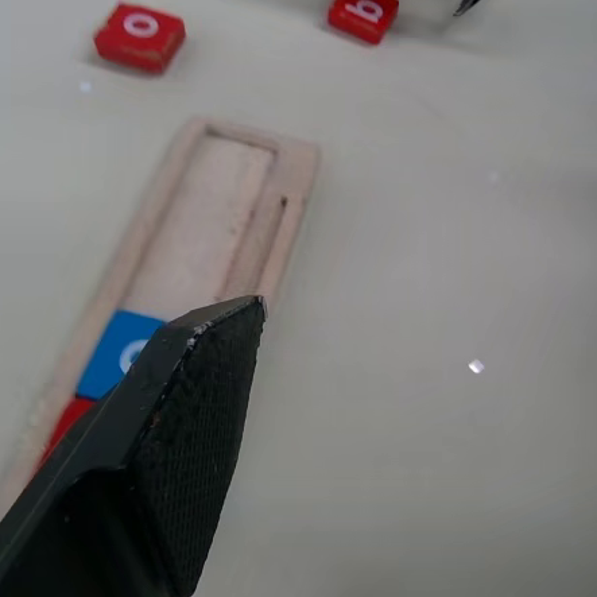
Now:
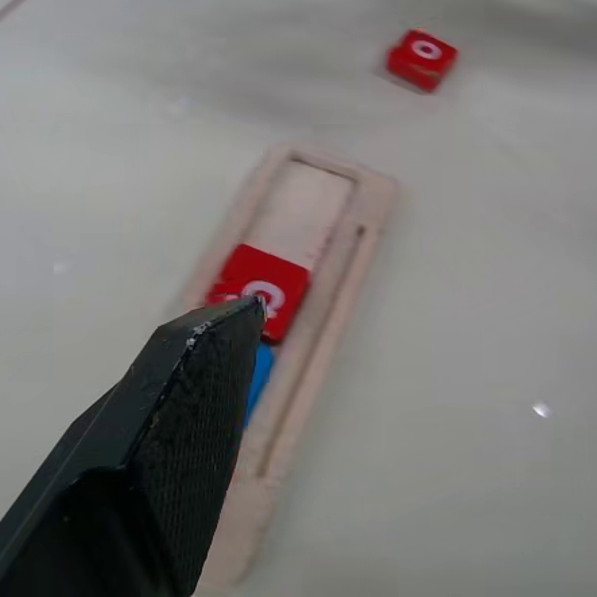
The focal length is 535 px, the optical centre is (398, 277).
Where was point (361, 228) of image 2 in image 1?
[284, 199]
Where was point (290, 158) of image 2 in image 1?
[206, 133]
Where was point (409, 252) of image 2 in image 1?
[334, 221]
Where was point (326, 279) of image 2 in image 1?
[251, 254]
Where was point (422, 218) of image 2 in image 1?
[347, 186]
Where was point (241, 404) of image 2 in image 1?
on the gripper
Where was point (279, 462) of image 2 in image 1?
hidden
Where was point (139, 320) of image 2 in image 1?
[56, 311]
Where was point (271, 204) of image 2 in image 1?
[189, 181]
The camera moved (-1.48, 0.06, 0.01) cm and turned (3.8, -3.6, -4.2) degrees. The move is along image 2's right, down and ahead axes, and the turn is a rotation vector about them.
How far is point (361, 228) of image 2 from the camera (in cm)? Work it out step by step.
Same point in image 1: (284, 199)
Lens distortion: small
Without the rotation = (284, 199) rotated by (-3.8, 3.6, 4.2) degrees = (324, 229)
Disparity in x = 324 − 361 = -37 px
Pixels from centre = 324 − 398 = -74 px
Depth = (focal length × move right − pixels from centre × move ahead) ÷ disparity = (535 × (-1.48) − (-74) × 0.01) ÷ (-37) = (-791.8 − (-0.74)) ÷ (-37) = -791.06 ÷ (-37) = 21.4 cm
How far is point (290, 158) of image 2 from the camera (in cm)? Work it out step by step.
Same point in image 1: (206, 133)
Lens distortion: small
Without the rotation = (206, 133) rotated by (-3.8, 3.6, 4.2) degrees = (255, 161)
Disparity in x = 255 − 290 = -35 px
Pixels from centre = 255 − 398 = -143 px
Depth = (focal length × move right − pixels from centre × move ahead) ÷ disparity = (535 × (-1.48) − (-143) × 0.01) ÷ (-35) = (-791.8 − (-1.43)) ÷ (-35) = -790.37 ÷ (-35) = 22.6 cm
